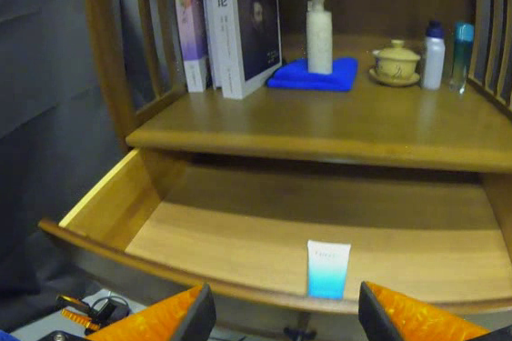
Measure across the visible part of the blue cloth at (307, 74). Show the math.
Actual size ≈ 13.7 cm
Opposite edges: (272, 74), (355, 74)
Apparent size = 355 − 272 = 83 px
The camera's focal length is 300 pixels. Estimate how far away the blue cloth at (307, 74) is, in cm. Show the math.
Depth = focal length × actual size ÷ apparent size = 300 × 13.7 ÷ 83 = 49.5 cm
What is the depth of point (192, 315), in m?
0.105
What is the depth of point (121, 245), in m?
0.314
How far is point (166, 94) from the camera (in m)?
0.429
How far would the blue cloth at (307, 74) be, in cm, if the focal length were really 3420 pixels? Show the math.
Depth = focal length × actual size ÷ apparent size = 3420 × 13.7 ÷ 83 = 564.5 cm
